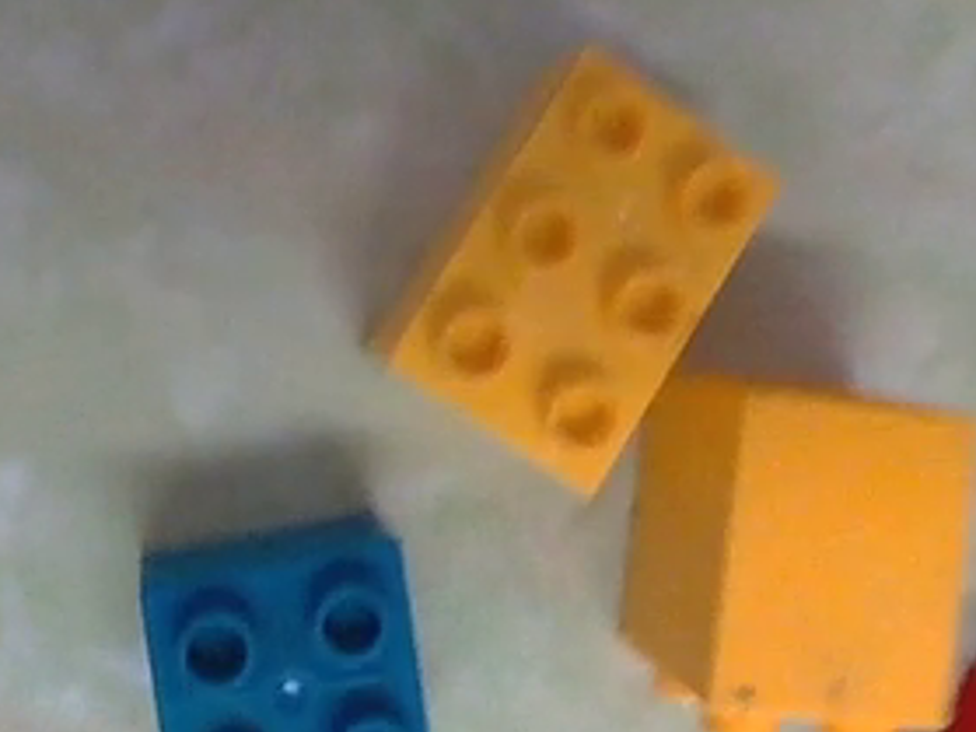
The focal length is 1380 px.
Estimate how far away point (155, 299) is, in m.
0.181
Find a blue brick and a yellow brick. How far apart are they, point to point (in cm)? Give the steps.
Blue brick: at (281, 635), depth ≈ 16.7 cm
Yellow brick: at (543, 320), depth ≈ 17.2 cm
Gap across the image ≈ 5.0 cm
Depth gap = 17.2 − 16.7 = 0.5 cm
Straight-line distance = √(gap across the image² + depth gap²) = √(5.0² + 0.5²) = 5.0 cm
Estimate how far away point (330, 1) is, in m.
0.187
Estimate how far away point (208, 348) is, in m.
0.182
